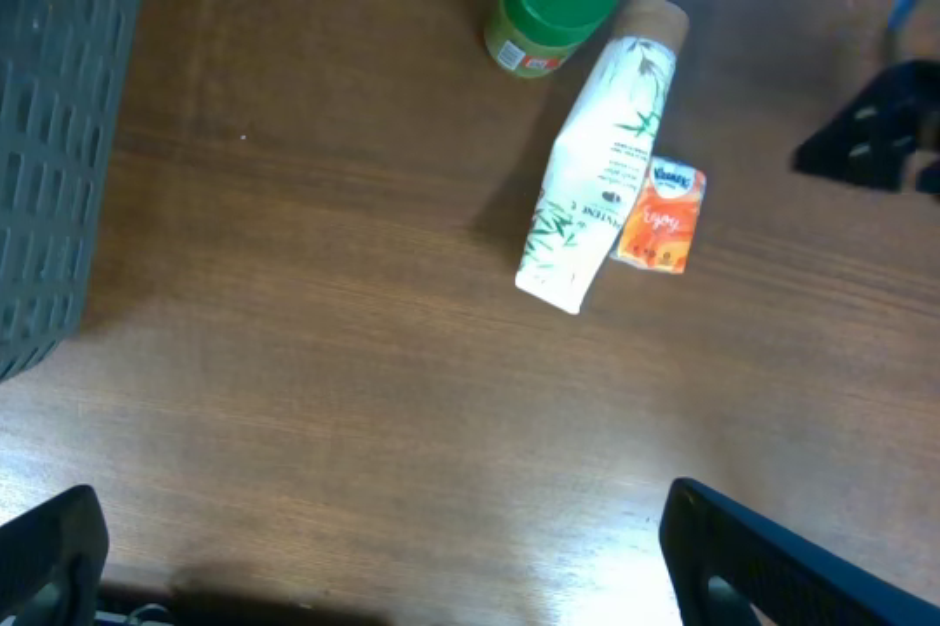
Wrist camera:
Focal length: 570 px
Q: Fingertips: closer than 0.7 meters to the tube near (594, 174)?
A: yep
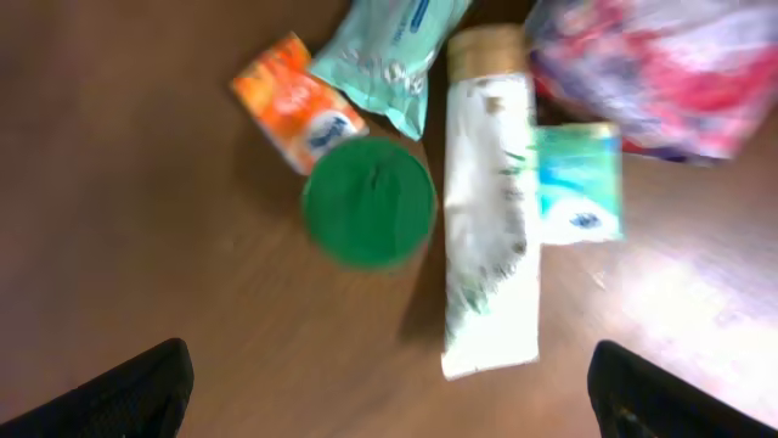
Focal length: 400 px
Q: Fingertips: closer than 0.32 meters to the orange packet?
A: yep
